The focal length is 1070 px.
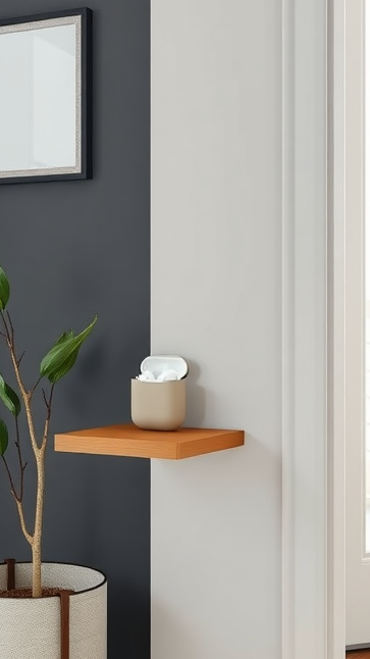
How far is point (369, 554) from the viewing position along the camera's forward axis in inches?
124

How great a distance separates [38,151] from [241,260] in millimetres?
543

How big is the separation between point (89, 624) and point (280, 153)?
96cm

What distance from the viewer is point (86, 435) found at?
201 cm

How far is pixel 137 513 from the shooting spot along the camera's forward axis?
7.31 ft

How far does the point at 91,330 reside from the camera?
2.23 meters

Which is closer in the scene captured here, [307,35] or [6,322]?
[307,35]

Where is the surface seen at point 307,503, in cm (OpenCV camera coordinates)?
(23, 33, 202)

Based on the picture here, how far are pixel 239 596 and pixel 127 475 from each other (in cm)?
34

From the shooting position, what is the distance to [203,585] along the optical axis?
7.03 feet

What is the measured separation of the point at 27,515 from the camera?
2359mm

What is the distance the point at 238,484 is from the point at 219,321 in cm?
32

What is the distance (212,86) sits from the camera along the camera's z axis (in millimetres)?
2145

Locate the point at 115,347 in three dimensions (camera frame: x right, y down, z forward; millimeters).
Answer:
(-146, 38, 2258)

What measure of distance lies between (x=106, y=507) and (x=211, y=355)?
16.2 inches

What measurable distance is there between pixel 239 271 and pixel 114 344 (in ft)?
1.07

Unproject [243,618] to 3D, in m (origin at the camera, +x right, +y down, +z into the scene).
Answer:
(0.11, 0.57, 2.10)

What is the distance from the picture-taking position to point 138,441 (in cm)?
192

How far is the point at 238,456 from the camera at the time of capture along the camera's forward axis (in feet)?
6.92
